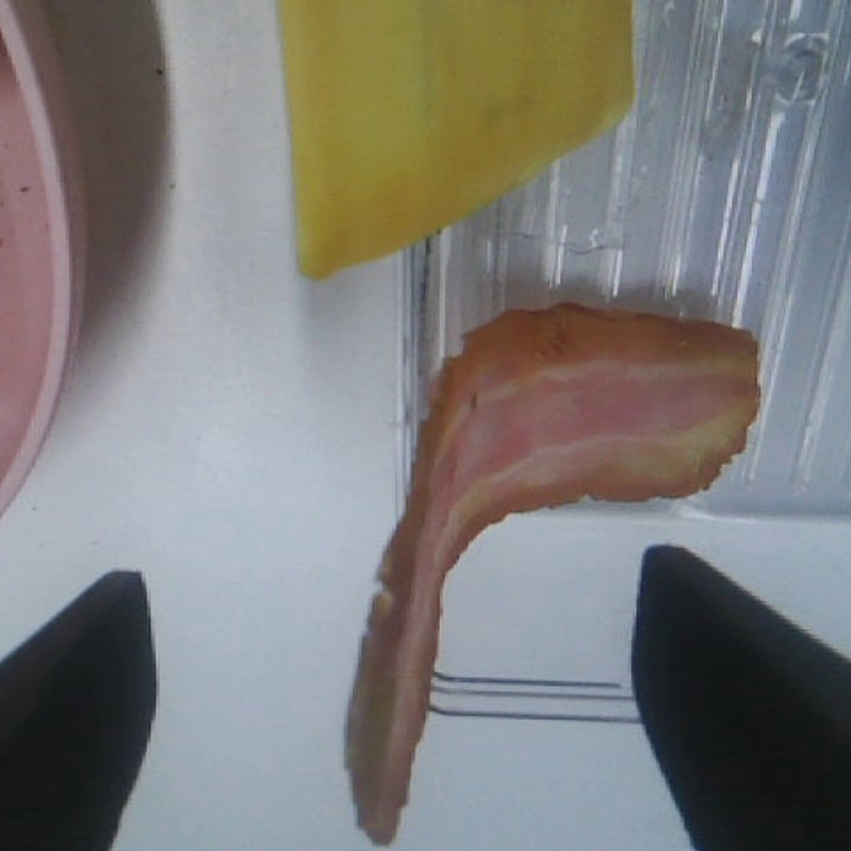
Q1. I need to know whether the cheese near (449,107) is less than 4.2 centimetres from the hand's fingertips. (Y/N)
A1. N

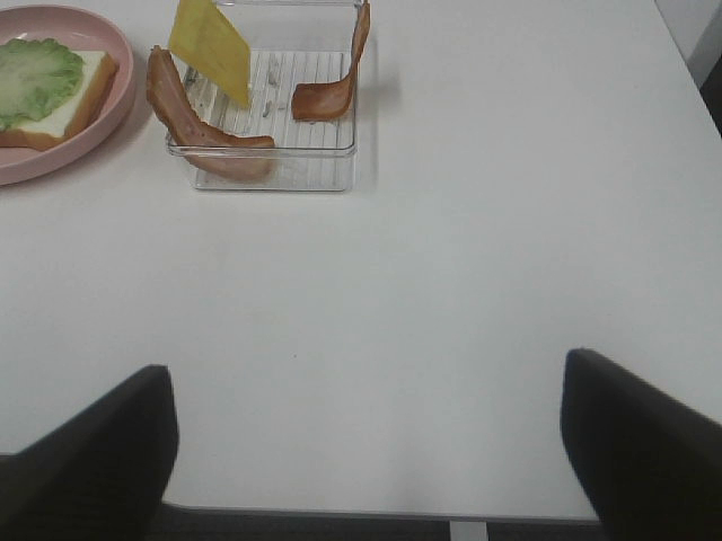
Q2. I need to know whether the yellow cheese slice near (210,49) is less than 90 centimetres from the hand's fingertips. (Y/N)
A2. Y

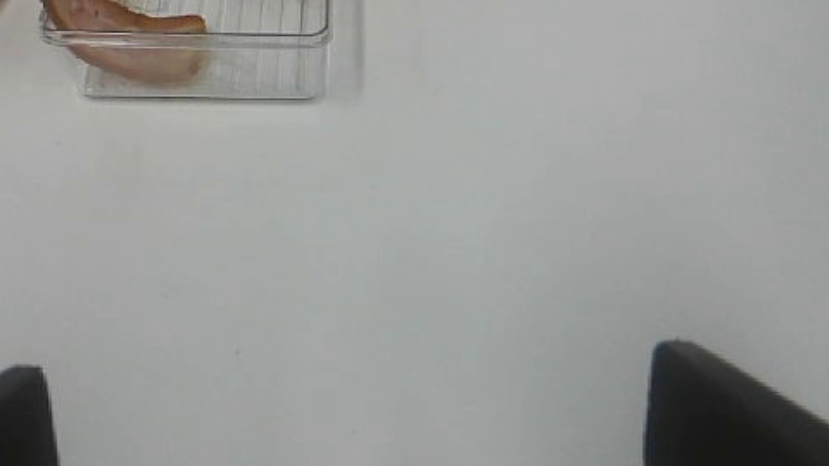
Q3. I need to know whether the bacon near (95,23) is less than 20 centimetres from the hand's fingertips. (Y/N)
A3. N

